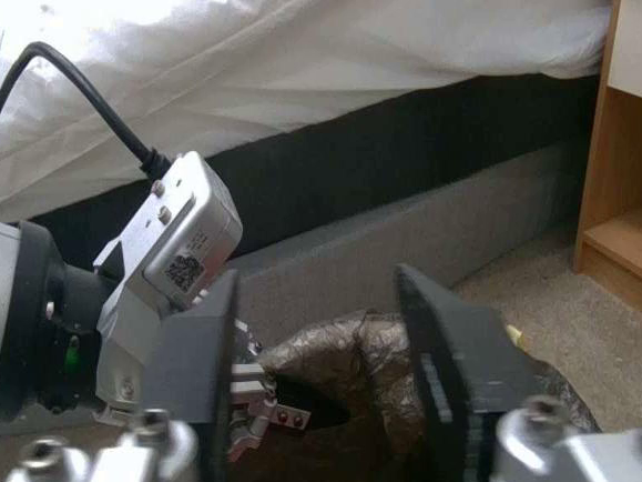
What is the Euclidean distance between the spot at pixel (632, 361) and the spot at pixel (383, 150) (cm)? 48.4 cm.
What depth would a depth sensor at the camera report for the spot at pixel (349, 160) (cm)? 85.8 cm.
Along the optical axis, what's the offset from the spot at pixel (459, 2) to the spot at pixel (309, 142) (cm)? 20.9 cm.
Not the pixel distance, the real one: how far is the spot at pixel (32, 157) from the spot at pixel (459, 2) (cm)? 44.4 cm.
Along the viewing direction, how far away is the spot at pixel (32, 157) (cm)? 44.5 cm.
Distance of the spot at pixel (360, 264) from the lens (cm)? 92.3 cm.
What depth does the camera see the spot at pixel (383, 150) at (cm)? 88.1 cm.
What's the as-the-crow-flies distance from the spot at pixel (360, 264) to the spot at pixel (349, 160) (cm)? 14.2 cm.
